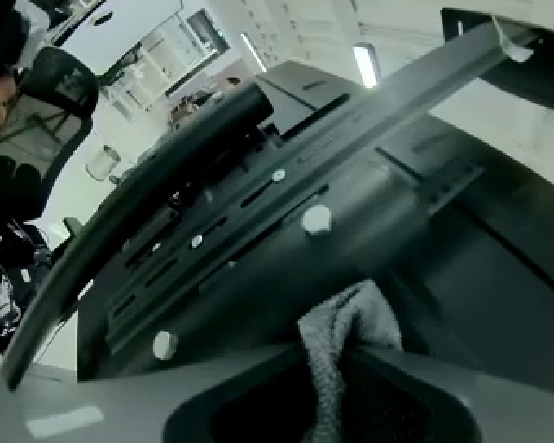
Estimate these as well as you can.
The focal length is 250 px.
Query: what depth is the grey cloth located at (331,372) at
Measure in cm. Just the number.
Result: 8.9
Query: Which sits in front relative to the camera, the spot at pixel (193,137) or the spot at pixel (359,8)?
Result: spot at pixel (193,137)
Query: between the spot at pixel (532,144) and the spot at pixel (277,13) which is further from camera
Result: spot at pixel (277,13)
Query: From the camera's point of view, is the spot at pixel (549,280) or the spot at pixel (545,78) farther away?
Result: spot at pixel (545,78)
